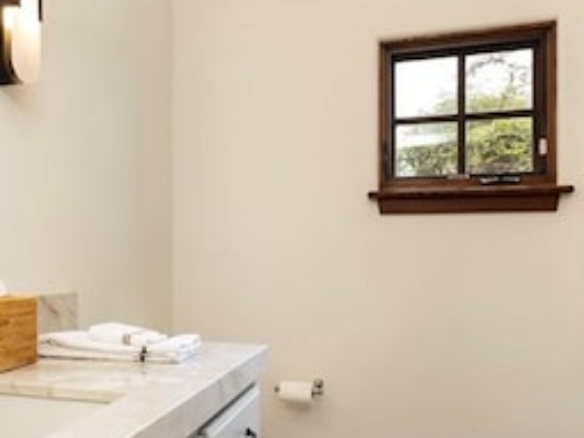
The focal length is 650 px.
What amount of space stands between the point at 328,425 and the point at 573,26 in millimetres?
1640

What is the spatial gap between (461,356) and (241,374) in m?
1.25

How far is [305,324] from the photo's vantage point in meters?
2.58

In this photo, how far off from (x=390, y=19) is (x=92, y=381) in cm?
188

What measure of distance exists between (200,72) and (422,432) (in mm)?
1634

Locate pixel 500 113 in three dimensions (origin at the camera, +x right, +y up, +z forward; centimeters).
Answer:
(71, 37, 254)

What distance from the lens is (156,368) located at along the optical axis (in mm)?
1356

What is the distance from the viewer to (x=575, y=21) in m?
2.47

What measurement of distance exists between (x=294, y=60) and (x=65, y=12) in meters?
1.01

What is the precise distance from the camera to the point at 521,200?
2.44m

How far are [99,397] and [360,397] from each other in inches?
61.7

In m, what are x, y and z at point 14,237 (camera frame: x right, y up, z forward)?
(-0.72, -0.05, 1.58)

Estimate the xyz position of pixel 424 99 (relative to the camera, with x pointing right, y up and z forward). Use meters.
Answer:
(0.46, 0.44, 2.60)

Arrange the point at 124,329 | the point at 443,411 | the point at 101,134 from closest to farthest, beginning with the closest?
the point at 124,329 → the point at 101,134 → the point at 443,411

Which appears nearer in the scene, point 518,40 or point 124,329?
point 124,329

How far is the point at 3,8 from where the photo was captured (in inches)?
57.9

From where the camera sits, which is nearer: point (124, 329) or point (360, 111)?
point (124, 329)

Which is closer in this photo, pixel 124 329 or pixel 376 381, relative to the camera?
pixel 124 329

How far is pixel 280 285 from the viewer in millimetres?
2605

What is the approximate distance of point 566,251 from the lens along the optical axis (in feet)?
7.99

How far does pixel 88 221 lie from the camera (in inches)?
77.8

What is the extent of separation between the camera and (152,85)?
2.53 metres

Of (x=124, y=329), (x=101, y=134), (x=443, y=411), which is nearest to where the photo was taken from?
(x=124, y=329)
